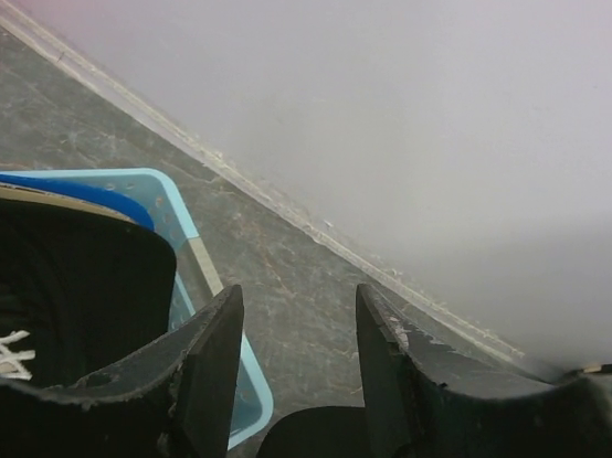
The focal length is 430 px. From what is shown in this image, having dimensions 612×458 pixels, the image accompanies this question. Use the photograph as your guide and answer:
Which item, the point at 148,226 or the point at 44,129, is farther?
the point at 44,129

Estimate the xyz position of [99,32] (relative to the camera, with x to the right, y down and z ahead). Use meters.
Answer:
(-0.206, -0.196, 0.431)

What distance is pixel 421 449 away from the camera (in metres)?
0.07

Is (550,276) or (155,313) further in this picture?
(550,276)

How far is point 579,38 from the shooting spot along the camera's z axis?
357 millimetres

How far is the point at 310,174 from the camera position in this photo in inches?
19.28

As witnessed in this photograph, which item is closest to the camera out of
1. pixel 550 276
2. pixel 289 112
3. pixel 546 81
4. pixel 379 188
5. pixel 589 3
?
pixel 589 3

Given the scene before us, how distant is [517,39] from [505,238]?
233 mm

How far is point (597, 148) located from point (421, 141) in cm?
16.8

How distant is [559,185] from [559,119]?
0.08m

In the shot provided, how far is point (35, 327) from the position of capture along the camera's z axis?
256mm

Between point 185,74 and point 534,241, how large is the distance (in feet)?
1.42

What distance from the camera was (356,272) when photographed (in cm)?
55.9

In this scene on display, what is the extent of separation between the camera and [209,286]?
1.015 feet

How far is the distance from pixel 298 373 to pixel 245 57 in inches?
12.25

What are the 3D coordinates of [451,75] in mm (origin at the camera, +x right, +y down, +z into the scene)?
(132, -140, 394)

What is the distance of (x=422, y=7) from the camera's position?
36.2cm

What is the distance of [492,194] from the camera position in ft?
1.55

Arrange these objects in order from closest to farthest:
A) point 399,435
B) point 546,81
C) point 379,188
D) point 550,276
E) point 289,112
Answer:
1. point 399,435
2. point 546,81
3. point 289,112
4. point 379,188
5. point 550,276

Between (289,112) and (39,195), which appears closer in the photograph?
(39,195)

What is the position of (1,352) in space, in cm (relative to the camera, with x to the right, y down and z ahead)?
(-18.1, 7.4, 25.1)

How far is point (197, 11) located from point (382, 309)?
380mm

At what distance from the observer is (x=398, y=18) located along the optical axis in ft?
1.22
